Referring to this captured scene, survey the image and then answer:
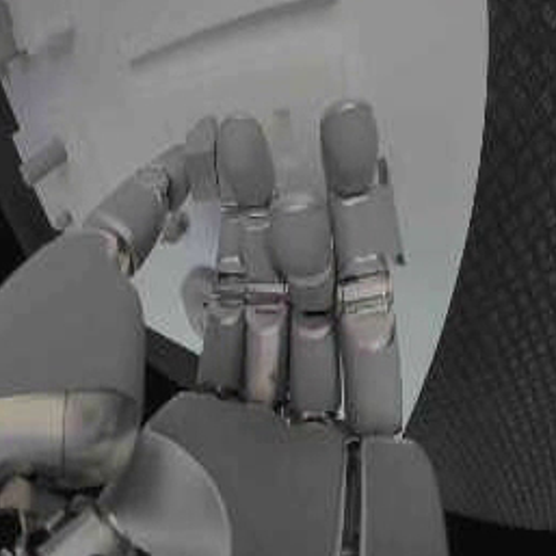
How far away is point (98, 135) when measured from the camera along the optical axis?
0.509ft

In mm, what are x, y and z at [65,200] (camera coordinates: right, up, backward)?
(-188, 53, -206)

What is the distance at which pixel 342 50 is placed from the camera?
0.096m

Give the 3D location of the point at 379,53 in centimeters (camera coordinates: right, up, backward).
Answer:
(4.1, 6.2, -9.2)

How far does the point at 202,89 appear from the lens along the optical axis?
4.57 inches

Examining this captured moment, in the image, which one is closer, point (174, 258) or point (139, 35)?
point (139, 35)

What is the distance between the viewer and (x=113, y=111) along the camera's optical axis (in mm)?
142

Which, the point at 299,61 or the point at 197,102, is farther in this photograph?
the point at 197,102

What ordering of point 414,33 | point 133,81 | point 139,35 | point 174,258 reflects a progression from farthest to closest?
point 174,258 → point 133,81 → point 139,35 → point 414,33

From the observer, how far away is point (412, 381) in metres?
0.182

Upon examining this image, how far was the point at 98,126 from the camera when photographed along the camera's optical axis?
0.498 feet

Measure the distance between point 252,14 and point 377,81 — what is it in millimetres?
52

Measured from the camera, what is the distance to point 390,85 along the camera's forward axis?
0.318 ft

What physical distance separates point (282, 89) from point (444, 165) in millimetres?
69

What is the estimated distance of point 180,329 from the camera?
0.271 meters

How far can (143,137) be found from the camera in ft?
0.475

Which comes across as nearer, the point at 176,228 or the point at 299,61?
the point at 299,61

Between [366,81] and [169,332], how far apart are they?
261 mm

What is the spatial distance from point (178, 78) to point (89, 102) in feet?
0.256

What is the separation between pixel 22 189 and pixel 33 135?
0.500ft

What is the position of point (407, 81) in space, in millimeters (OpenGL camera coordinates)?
(51, 54, -94)

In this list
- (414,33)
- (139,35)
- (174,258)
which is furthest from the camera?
(174,258)

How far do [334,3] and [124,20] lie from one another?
0.325ft
